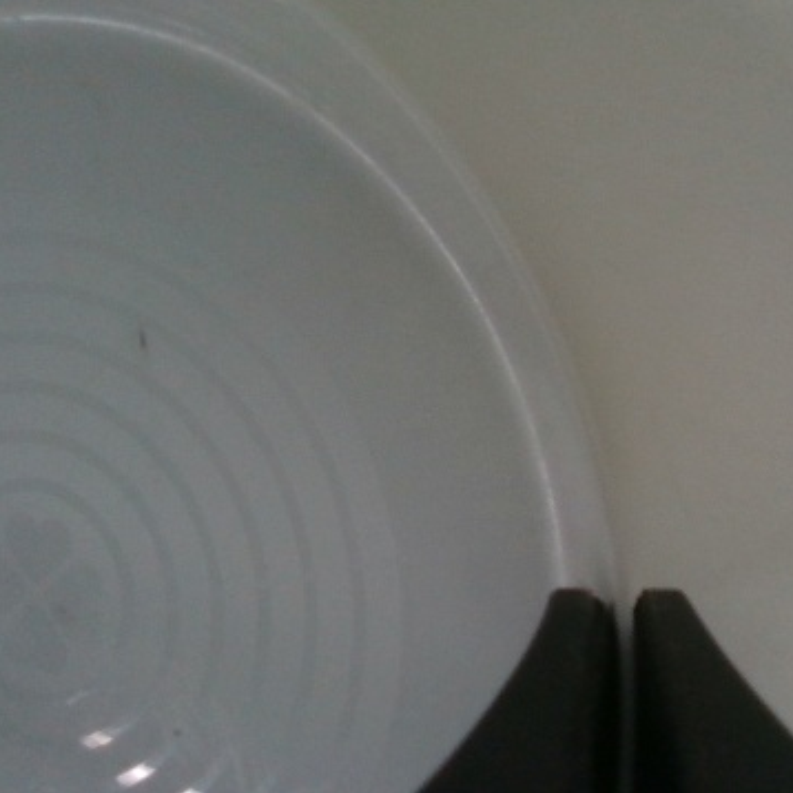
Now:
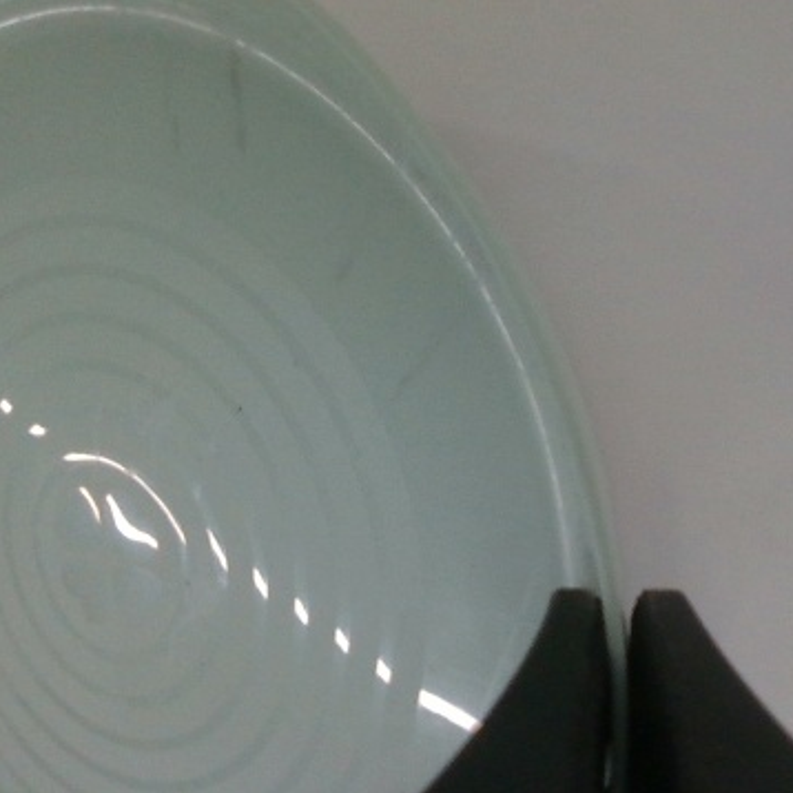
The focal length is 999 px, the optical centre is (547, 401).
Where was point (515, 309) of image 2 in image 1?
[425, 128]
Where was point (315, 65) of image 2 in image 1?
out of view
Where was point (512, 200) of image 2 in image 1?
out of view
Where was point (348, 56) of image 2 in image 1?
out of view
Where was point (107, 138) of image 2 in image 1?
out of view
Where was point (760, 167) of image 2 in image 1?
out of view
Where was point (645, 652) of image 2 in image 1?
on the gripper
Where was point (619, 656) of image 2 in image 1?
on the gripper
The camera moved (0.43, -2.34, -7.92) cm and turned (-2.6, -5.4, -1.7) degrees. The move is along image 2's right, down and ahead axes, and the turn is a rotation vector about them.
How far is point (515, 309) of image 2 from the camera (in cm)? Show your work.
In image 1: (425, 128)
Lens distortion: small
Corrected for the turn = (425, 128) rotated by (2.6, 5.4, 1.7) degrees = (528, 78)
Shift in y = 78 - 309 = -231 px
Pixels from centre = 78 - 401 = -323 px
Depth = (focal length * move down - pixels from centre * move ahead) / shift = (999 * (-2.34) - (-323) * (-7.92)) / (-231) = (-2337.66 - 2558.16) / (-231) = -4895.82 / (-231) = 21.2 cm
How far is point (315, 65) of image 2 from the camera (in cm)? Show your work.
In image 1: out of view, so can't triangulate
Estimated depth: about 22.4 cm
